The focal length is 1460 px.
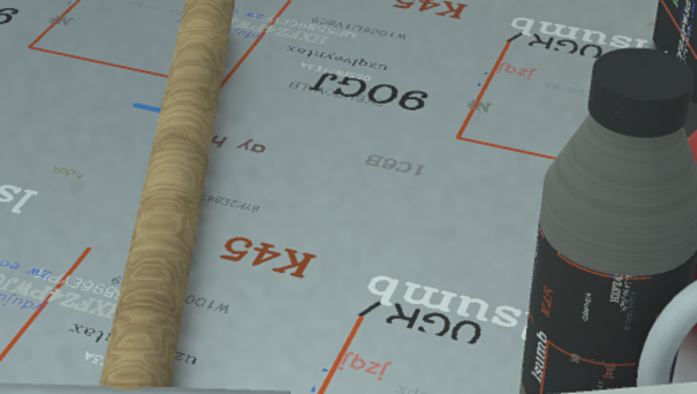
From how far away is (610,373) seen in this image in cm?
47.5

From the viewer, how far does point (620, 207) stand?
440 mm

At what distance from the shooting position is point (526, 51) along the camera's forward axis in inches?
28.30

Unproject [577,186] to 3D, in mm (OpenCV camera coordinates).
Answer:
(70, -3, 446)

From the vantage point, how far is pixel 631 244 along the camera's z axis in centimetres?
44.3

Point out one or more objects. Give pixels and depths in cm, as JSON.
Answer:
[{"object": "bottle", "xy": [614, 227], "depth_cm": 44.2}, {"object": "hammer", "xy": [145, 280], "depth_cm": 53.6}]

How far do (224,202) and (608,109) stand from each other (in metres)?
0.23

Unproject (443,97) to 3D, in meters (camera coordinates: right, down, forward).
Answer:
(0.044, -0.047, 0.685)

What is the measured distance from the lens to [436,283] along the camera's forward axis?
577 millimetres

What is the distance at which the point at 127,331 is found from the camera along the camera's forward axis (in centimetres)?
51.4

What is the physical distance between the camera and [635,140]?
1.427 ft

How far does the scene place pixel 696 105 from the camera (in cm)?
62.7
